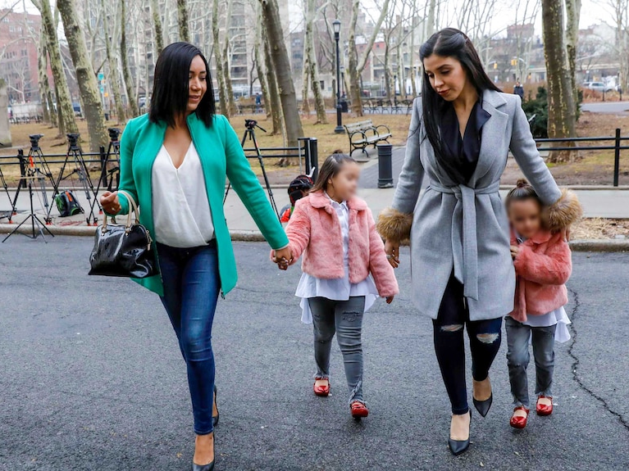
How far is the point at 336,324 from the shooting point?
3748 millimetres

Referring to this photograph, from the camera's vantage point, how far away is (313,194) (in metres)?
3.79

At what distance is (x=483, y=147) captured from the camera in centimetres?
302

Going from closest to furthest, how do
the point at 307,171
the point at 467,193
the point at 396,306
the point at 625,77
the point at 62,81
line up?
the point at 467,193
the point at 396,306
the point at 307,171
the point at 62,81
the point at 625,77

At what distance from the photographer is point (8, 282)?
7.44 metres

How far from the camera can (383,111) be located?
42670 millimetres

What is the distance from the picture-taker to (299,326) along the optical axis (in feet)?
18.1

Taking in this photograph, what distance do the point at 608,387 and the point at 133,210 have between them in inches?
118

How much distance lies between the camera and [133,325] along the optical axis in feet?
18.6

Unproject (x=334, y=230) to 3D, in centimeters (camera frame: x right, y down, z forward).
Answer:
(11, -3, 372)

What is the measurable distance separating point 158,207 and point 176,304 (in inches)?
20.1

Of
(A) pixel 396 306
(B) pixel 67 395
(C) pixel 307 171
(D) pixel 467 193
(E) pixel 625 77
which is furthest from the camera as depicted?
(E) pixel 625 77

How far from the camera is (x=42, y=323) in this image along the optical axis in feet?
19.2

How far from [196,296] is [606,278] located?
4.87 meters

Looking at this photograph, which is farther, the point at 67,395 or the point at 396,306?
the point at 396,306

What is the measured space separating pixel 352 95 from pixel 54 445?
1350 inches

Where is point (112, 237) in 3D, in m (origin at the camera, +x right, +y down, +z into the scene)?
(-0.98, 0.01, 3.20)

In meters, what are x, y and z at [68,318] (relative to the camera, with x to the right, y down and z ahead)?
(-2.23, 0.75, 5.99)

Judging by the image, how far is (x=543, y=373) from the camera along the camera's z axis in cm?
361

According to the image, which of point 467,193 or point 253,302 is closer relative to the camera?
point 467,193

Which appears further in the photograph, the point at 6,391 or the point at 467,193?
the point at 6,391

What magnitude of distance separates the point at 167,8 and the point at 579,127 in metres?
30.4

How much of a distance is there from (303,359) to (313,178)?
4.69 meters
